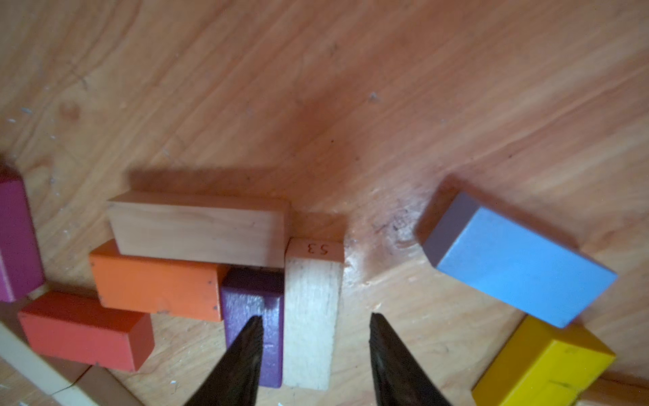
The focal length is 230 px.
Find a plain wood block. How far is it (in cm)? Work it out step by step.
Pixel: (206, 229)
Endpoints: (110, 222), (288, 234)
Size in the image = √((288 − 110)² + (234 − 222)²) = 178 px
Actual size ≈ 7.8 cm
Distance = focal length × actual size ÷ size in the image = 230 × 7.8 ÷ 178 = 10.1 cm
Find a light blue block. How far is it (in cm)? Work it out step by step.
Pixel: (546, 279)
Endpoints: (499, 299), (535, 232)
Size in the image = √((535 − 499)² + (299 − 232)²) = 76 px
Actual size ≈ 2.9 cm
Distance = focal length × actual size ÷ size in the image = 230 × 2.9 ÷ 76 = 8.8 cm
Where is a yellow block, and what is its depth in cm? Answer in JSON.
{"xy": [551, 361], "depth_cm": 10.1}
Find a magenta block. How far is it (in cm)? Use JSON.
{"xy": [251, 288], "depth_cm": 10.4}
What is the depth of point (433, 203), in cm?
9.6
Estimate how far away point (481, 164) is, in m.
0.090
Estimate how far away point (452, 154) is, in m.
0.090
